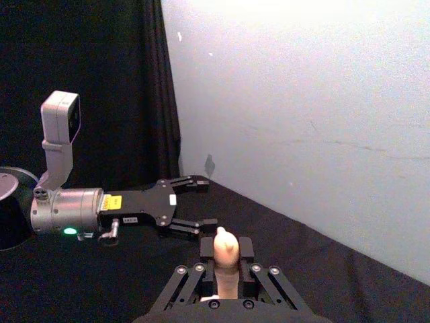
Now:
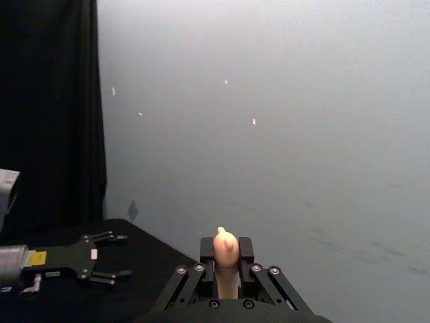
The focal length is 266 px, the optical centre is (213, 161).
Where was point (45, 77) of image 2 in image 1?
[111, 30]
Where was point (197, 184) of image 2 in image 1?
[285, 125]
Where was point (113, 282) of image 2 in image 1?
[197, 231]
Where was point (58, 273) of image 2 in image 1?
[136, 219]
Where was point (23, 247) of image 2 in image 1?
[97, 190]
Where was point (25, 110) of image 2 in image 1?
[98, 68]
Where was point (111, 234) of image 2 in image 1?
[191, 179]
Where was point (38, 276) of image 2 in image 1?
[115, 221]
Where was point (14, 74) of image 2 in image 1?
[83, 30]
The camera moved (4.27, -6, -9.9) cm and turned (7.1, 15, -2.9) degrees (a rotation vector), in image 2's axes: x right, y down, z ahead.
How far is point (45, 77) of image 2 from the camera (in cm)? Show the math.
Same point in image 1: (111, 30)
Lens distortion: small
Without the rotation = (111, 30) rotated by (-7.1, -15, 2.9) degrees = (36, 46)
Disparity in y = 46 − 77 = -31 px
Pixels from centre = 46 − 161 = -115 px
Depth = (focal length × move down − pixels from centre × move ahead) / disparity = (266 × (-6) − (-115) × (-9.9)) / (-31) = (-1596 − 1138.5) / (-31) = -2734.5 / (-31) = 88.2 cm
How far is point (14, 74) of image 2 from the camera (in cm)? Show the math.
Same point in image 1: (83, 30)
Lens distortion: small
Without the rotation = (83, 30) rotated by (-7.1, -15, 2.9) degrees = (1, 41)
Disparity in y = 41 − 74 = -33 px
Pixels from centre = 41 − 161 = -120 px
Depth = (focal length × move down − pixels from centre × move ahead) / disparity = (266 × (-6) − (-120) × (-9.9)) / (-33) = (-1596 − 1188) / (-33) = -2784 / (-33) = 84.4 cm
